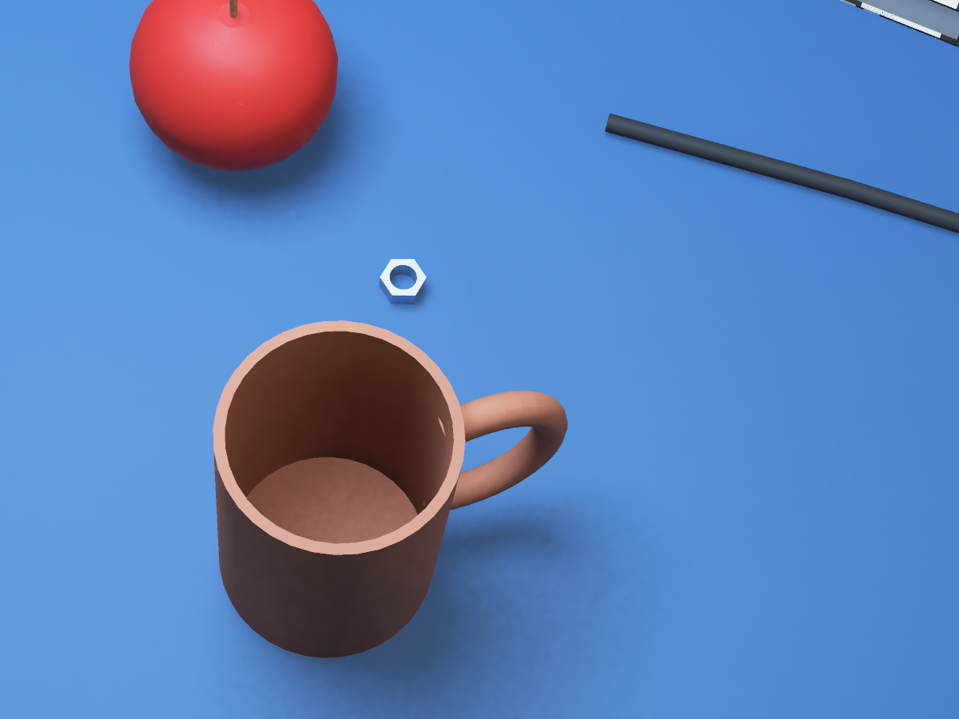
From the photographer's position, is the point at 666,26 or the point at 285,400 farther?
the point at 666,26

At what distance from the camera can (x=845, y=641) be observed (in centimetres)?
61.0

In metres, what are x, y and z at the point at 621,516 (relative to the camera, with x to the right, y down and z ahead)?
(0.044, 0.049, 0.619)

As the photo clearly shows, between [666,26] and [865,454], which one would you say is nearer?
[865,454]

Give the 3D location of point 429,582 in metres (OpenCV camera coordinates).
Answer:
(-0.015, 0.066, 0.592)

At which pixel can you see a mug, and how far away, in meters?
[352,476], 0.611 meters

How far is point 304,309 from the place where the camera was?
25.05 inches

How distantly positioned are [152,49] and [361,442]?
5.38 inches

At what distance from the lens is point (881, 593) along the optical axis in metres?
0.617

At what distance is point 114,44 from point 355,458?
170mm

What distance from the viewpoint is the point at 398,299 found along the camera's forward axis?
0.637 m

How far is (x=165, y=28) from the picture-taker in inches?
23.98

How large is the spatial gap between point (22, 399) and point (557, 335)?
6.65 inches

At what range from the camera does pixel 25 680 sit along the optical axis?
1.901ft

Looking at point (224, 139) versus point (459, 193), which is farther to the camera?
point (459, 193)

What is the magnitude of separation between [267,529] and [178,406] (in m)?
0.124

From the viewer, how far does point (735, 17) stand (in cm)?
69.9

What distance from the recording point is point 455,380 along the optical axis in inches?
24.87
